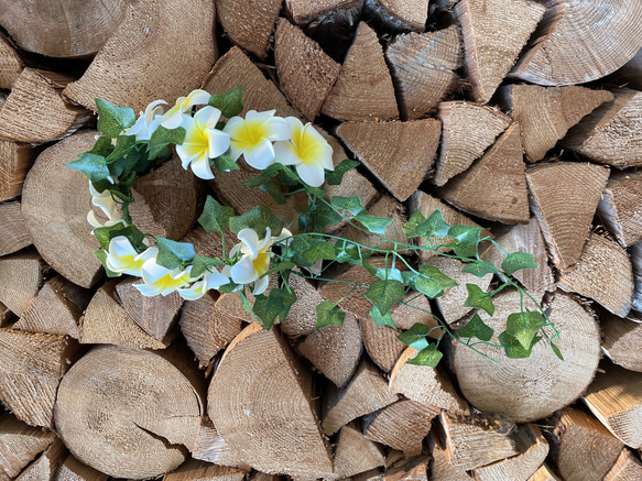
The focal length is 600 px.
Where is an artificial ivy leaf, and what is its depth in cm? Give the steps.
Location: (432, 281)
Opposite edges: (415, 277), (456, 285)
Apparent span = √((456 − 415)² + (285 − 277)²) = 42 px
Real span ≈ 4.1 cm
Depth = focal length × real span ÷ apparent span = 600 × 4.1 ÷ 42 = 58.6 cm
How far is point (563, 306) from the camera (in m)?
0.722
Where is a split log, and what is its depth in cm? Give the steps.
Location: (62, 211)
Opposite edges: (54, 145), (74, 283)
Apparent span = √((74 − 54)² + (283 − 145)²) = 139 px
Real span ≈ 15.9 cm
Depth = focal length × real span ÷ apparent span = 600 × 15.9 ÷ 139 = 68.6 cm
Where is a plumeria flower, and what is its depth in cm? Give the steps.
Location: (202, 141)
Opposite edges: (197, 176), (207, 106)
Apparent span = √((207 − 197)² + (176 − 106)²) = 71 px
Real span ≈ 6.3 cm
Depth = focal length × real span ÷ apparent span = 600 × 6.3 ÷ 71 = 53.2 cm
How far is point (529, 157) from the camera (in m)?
0.678
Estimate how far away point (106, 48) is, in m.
0.631
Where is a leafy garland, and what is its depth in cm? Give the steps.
Location: (270, 236)
Opposite edges: (85, 152), (556, 332)
Apparent span = √((556 − 85)² + (332 − 152)²) = 504 px
Real span ≈ 47.8 cm
Depth = focal length × real span ÷ apparent span = 600 × 47.8 ÷ 504 = 56.9 cm
